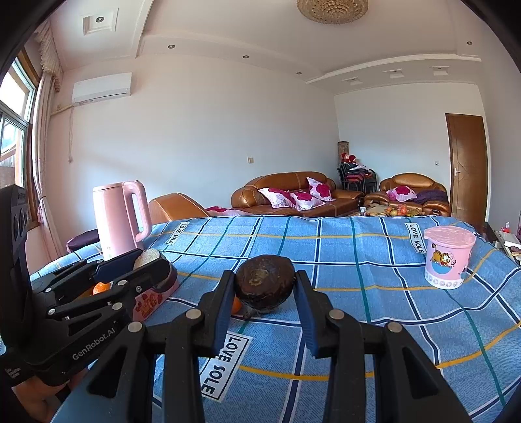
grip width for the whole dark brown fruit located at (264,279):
32 mm
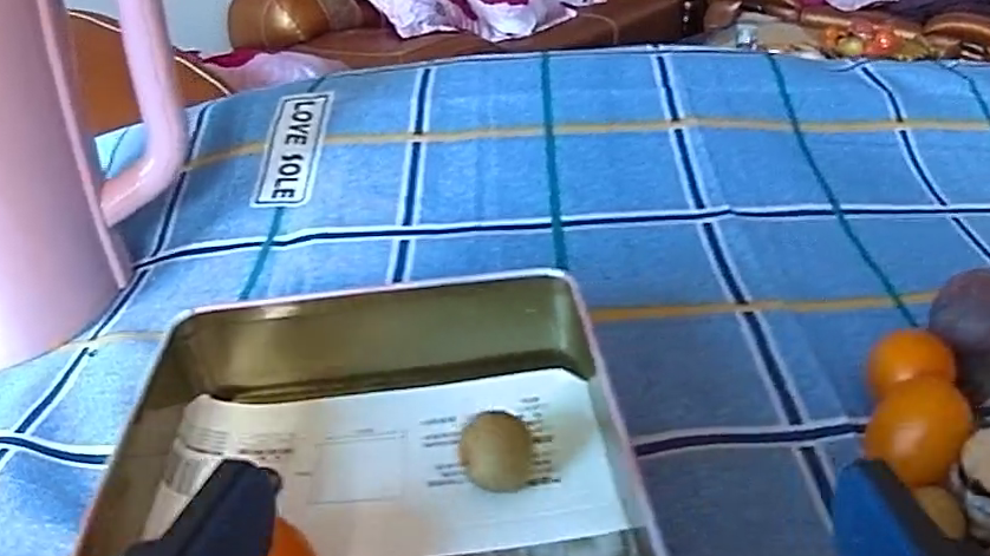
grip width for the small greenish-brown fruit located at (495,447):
23 mm
